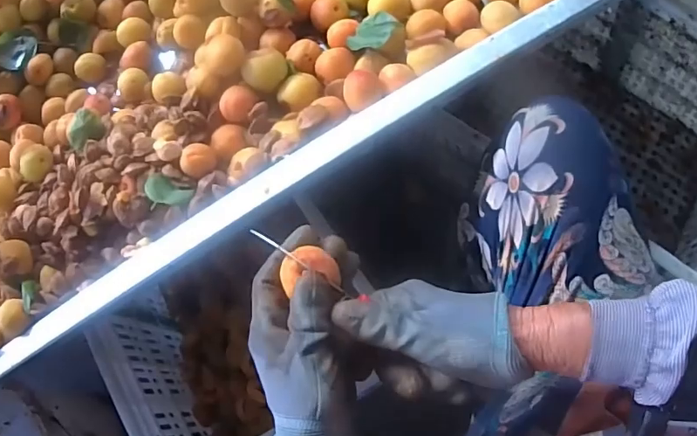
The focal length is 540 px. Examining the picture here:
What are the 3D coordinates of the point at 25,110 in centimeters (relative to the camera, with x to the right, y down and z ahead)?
(-39.0, -12.3, 55.1)

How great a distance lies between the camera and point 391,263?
0.899m

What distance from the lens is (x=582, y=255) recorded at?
39.5 cm

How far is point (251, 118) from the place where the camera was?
46.5 centimetres

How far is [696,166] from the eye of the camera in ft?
2.572

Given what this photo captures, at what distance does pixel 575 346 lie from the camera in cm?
29.2

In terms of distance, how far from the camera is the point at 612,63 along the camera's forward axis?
0.817 m

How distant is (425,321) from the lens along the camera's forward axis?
0.311 meters

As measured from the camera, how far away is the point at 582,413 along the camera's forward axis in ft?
1.187

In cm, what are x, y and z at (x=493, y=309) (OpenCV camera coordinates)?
(8.5, 5.5, 30.6)

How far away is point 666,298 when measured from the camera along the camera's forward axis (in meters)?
0.280
